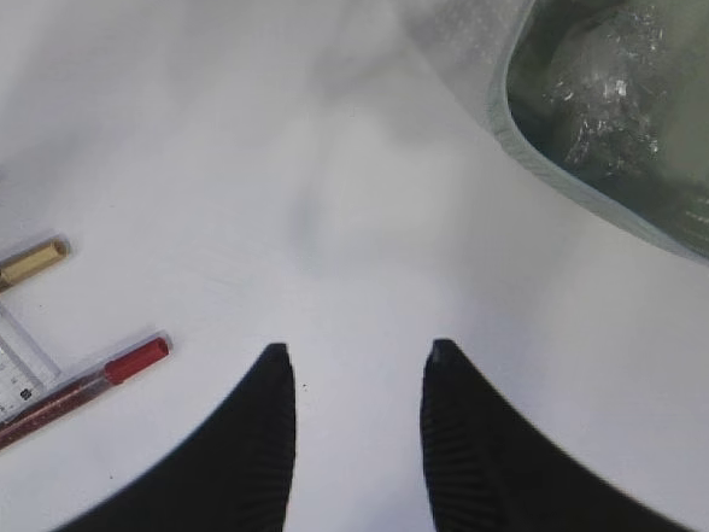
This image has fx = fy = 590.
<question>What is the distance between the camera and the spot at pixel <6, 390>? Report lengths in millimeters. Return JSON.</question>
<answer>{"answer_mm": 343}</answer>
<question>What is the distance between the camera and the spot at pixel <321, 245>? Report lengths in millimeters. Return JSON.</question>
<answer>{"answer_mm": 334}</answer>
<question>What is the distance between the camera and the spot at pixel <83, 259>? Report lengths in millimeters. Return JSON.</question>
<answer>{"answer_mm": 340}</answer>
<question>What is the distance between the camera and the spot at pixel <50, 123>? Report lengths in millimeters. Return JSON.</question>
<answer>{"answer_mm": 333}</answer>
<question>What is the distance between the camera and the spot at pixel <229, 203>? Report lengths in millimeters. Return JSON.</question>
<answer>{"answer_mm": 334}</answer>
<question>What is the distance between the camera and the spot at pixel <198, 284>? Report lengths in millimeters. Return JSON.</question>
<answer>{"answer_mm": 339}</answer>
